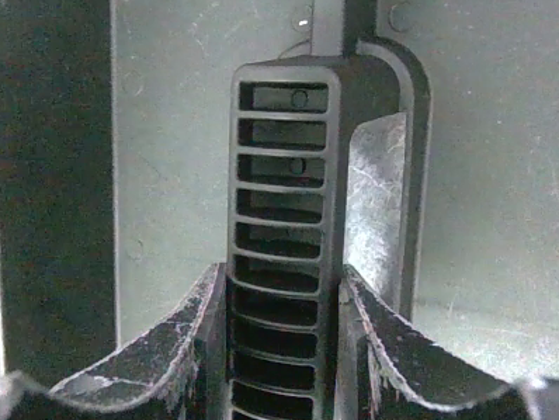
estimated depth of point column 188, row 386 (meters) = 0.078
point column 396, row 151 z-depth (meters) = 0.171
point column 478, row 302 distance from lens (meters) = 0.182
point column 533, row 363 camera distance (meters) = 0.181
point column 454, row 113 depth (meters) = 0.177
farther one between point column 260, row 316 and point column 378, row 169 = point column 378, row 169
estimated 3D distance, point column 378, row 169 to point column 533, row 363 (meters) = 0.085
